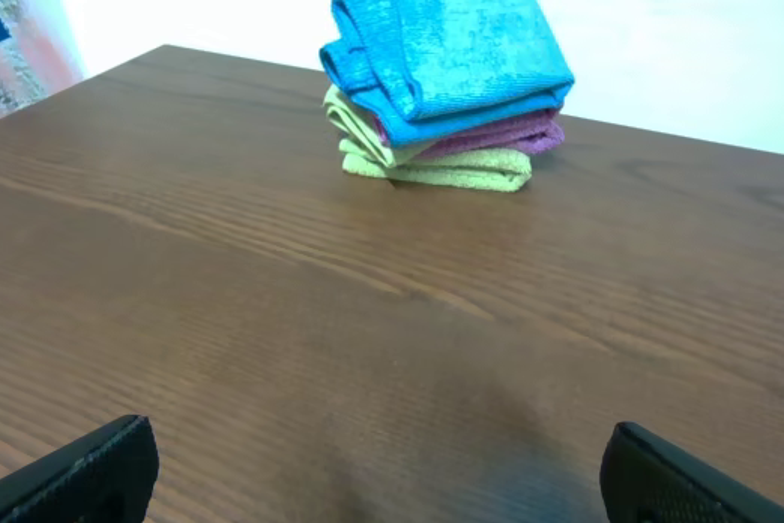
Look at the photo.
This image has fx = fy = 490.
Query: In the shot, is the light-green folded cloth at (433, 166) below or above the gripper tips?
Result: above
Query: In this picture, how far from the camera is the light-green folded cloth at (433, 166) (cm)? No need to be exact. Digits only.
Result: 42
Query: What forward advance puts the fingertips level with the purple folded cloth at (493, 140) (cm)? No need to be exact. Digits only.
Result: 34
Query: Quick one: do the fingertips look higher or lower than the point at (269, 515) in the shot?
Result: higher
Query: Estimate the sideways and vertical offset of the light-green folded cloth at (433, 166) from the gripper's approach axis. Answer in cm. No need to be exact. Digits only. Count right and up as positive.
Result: (5, -3)
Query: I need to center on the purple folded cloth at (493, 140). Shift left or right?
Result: right
